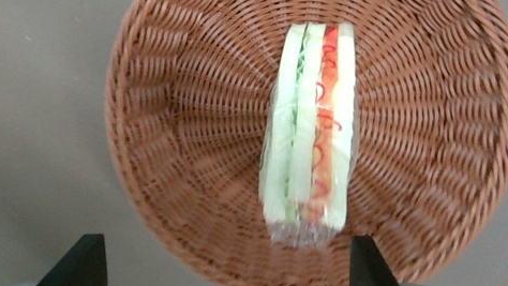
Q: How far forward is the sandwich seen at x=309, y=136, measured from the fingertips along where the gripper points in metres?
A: 0.082 m.
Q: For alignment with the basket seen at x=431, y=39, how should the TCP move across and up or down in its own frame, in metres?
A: Right: 0.142 m and up: 0.079 m.
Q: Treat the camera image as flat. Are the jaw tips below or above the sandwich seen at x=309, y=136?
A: Below.
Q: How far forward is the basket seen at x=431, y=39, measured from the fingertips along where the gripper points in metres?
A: 0.167 m.
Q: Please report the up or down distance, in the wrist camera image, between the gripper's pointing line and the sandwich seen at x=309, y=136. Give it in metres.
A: Up: 0.023 m.
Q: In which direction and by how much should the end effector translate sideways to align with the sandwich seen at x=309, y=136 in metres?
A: Right: 0.040 m.
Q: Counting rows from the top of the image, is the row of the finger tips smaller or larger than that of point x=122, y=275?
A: Smaller.
